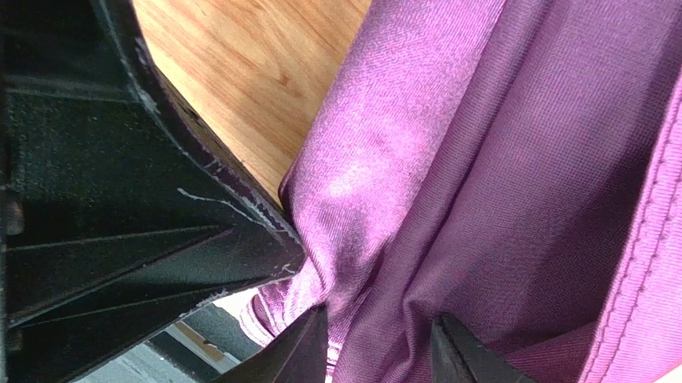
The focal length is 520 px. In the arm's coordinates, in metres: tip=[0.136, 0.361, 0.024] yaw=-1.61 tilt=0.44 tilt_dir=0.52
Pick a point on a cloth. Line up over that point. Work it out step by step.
Cloth: at (599, 150)
Going straight down, the gripper lands at: (376, 322)
Gap right in the picture ≈ 0.051 m
Gap up in the picture ≈ 0.054 m
Picture right, in the arm's axes = (cos(yaw), sin(yaw)) = (cos(-1.61), sin(-1.61)) = (-0.039, -0.999)
Picture up, in the arm's axes = (-sin(yaw), cos(yaw)) = (0.999, -0.039)
Move = gap right × picture right + gap up × picture up = 0.051 × (-0.039, -0.999) + 0.054 × (0.999, -0.039) = (0.052, -0.053) m
Target = tip + move = (0.136, 0.361) + (0.052, -0.053) = (0.188, 0.308) m
Length of the move = √(0.052² + (-0.053)²) = 0.074 m
Already lined up (within 0.02 m)? 0.074 ≥ 0.02, so no
